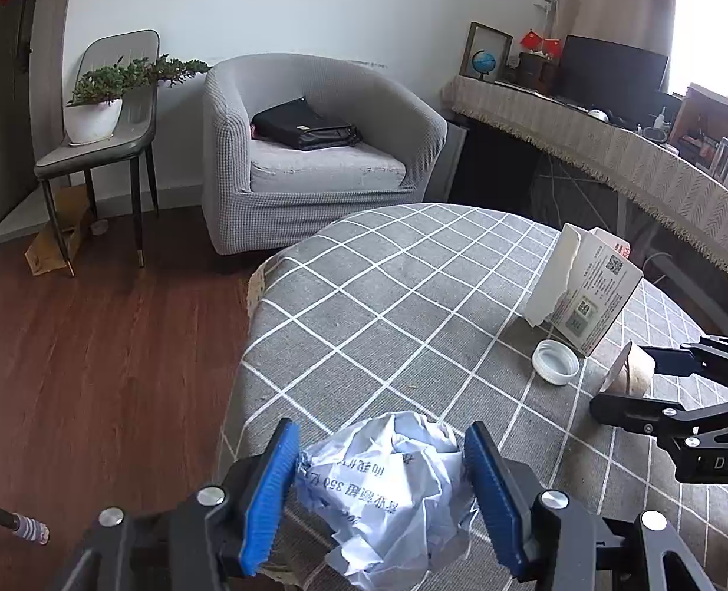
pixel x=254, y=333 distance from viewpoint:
190 millimeters
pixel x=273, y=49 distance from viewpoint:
1180 millimeters
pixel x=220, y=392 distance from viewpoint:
748 millimeters
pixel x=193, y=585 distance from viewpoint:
42 millimeters
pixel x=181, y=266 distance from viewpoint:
1107 millimeters
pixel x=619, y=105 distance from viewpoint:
1052 millimeters
